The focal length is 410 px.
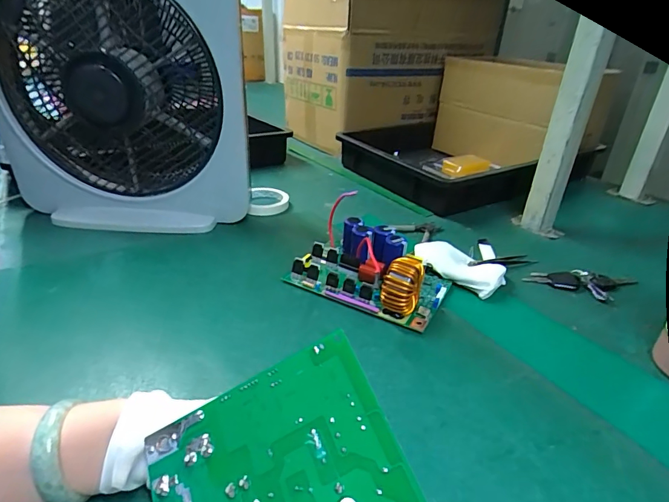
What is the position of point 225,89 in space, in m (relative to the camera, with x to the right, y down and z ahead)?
(-0.144, -0.215, 0.550)

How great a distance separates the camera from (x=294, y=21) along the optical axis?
1083 mm

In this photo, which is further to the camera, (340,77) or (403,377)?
(340,77)

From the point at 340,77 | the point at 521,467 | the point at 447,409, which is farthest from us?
the point at 340,77

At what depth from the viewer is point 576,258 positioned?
65.8 centimetres

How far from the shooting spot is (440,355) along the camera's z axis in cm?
44.4

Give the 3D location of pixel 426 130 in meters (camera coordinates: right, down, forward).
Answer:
(0.252, -0.328, 1.132)

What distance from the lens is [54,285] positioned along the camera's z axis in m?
0.52

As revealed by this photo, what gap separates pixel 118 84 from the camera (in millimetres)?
537

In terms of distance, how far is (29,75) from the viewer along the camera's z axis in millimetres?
605

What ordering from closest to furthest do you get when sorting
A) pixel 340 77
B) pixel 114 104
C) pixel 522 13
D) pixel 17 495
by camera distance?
pixel 17 495, pixel 114 104, pixel 340 77, pixel 522 13

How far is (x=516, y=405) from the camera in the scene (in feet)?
1.29

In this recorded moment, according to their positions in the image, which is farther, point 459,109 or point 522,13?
point 522,13

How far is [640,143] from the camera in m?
0.85

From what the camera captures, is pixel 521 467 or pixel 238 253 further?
pixel 238 253

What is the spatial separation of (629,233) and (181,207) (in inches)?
31.44

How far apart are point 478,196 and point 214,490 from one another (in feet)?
2.35

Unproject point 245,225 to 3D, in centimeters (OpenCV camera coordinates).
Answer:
(-15.1, -4.4, 70.7)

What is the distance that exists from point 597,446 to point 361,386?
26.7cm

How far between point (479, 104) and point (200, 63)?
696 mm

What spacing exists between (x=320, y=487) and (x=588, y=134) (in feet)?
3.26

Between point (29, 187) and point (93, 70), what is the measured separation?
0.23m

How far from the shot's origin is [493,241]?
2.331 ft
